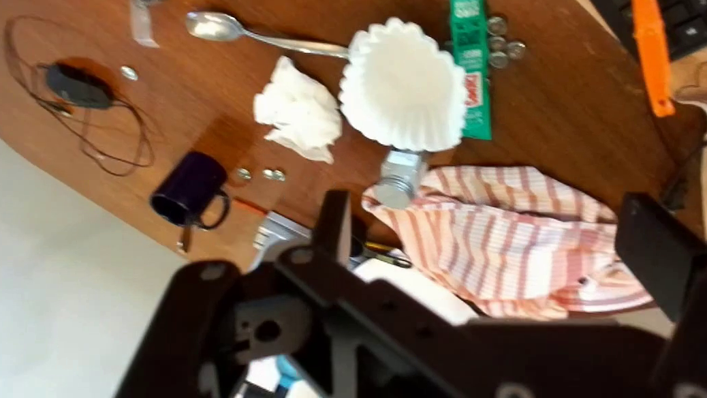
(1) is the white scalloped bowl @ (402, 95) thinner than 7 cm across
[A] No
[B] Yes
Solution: A
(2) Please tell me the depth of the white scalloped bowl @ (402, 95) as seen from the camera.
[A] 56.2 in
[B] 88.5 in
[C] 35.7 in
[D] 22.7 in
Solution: D
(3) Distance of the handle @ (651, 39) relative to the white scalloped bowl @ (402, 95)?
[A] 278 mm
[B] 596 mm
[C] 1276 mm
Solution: A
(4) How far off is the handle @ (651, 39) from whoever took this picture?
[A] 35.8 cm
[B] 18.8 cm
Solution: A
